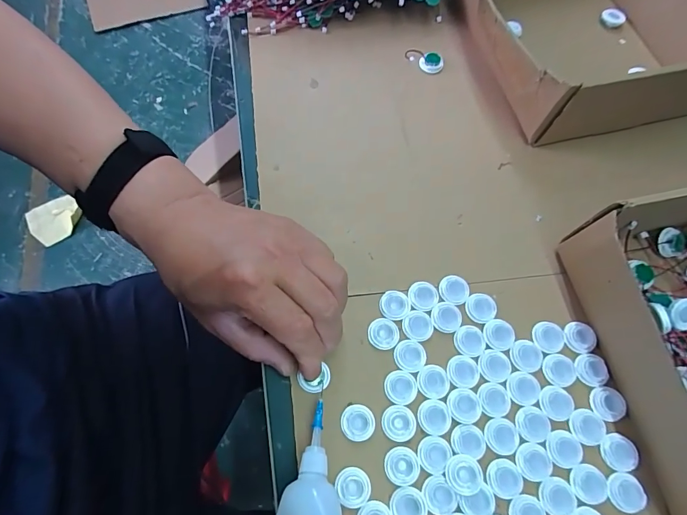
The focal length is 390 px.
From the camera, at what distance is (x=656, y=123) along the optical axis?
385 millimetres

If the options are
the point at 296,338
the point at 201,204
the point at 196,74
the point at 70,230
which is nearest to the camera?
the point at 296,338

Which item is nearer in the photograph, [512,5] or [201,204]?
[201,204]

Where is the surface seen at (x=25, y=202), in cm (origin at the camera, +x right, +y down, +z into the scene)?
(-92.7, -16.0, 107.9)

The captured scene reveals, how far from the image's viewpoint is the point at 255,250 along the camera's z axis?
0.238m

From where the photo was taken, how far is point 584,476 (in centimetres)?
26.9

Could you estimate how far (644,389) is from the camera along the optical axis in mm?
271

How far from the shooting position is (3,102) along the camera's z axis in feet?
0.810

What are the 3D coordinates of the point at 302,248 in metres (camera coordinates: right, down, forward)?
(-0.027, -0.006, 0.256)

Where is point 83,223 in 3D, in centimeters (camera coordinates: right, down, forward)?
(-73.1, -9.4, 105.3)

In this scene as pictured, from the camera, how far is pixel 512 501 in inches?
10.27

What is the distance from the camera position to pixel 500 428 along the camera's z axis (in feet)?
0.907

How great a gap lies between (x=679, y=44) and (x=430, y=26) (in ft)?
0.740

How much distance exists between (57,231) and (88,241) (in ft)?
0.301

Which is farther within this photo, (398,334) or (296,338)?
(398,334)

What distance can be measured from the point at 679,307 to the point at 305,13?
0.407 meters

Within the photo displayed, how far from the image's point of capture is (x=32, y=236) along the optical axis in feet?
3.375

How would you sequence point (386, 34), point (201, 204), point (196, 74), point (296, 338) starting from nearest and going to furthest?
point (296, 338) → point (201, 204) → point (386, 34) → point (196, 74)

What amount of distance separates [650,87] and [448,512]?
0.351m

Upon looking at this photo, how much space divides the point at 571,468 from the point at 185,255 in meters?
0.289

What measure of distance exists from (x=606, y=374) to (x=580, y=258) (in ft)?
0.276

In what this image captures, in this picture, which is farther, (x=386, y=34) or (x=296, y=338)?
(x=386, y=34)

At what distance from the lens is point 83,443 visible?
12.30 inches
